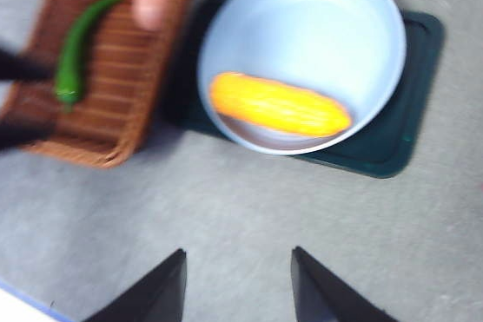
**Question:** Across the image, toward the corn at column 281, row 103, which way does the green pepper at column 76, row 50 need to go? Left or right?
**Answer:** right

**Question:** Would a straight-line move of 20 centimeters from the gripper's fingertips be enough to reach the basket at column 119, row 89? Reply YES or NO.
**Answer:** NO.

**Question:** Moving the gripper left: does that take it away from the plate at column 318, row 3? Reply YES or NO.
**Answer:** YES.

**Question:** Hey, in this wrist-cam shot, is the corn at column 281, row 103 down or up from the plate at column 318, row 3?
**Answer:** down

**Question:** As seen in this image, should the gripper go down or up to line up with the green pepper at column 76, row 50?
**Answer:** up

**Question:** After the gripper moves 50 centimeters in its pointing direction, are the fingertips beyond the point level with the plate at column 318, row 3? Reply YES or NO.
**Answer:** YES.

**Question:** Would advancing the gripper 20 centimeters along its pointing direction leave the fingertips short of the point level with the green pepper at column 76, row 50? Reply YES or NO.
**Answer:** YES.

